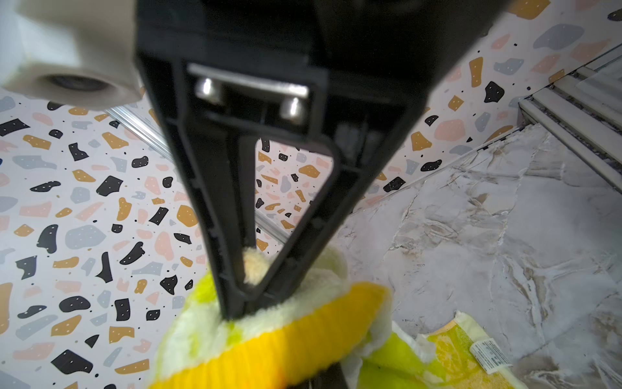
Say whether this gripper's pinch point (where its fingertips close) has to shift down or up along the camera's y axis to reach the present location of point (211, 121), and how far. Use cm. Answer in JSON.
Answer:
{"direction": "up", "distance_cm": 6.9}

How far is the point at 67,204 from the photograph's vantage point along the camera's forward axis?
469mm

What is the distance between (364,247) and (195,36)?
1.669ft

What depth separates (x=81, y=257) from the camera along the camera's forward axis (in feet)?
1.492

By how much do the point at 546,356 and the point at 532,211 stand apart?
181mm

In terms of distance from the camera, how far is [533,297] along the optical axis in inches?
10.39

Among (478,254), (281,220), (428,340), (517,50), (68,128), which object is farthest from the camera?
(281,220)

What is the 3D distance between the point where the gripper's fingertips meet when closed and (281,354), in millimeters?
38

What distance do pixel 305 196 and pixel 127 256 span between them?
18.70 inches

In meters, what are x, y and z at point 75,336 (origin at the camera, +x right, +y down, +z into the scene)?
(-0.439, 0.237, 0.410)

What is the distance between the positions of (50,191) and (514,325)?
0.831 meters

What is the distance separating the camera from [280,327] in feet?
0.208

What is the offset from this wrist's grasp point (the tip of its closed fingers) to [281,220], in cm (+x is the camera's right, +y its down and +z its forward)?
(-9.3, 1.3, 69.6)

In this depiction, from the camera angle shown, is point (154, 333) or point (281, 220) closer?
point (154, 333)

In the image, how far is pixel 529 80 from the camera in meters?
0.416

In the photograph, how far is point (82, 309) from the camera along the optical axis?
42.9 centimetres

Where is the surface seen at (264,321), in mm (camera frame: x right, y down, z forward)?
(-13, 34, 65)

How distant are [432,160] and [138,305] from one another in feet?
2.517

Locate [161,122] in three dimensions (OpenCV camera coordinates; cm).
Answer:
(-3.4, -1.8, 5.1)

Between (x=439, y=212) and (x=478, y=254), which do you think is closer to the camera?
(x=478, y=254)

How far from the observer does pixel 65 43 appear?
2.72 inches

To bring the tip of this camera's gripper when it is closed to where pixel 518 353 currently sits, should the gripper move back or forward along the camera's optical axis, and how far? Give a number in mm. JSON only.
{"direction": "forward", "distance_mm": 150}

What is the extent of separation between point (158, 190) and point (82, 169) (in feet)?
0.506

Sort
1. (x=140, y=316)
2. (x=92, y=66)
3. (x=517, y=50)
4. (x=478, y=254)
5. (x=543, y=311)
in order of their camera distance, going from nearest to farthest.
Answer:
(x=92, y=66), (x=543, y=311), (x=478, y=254), (x=517, y=50), (x=140, y=316)

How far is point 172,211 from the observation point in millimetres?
610

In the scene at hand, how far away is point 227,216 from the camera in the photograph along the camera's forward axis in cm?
6.5

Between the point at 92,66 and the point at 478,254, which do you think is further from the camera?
the point at 478,254
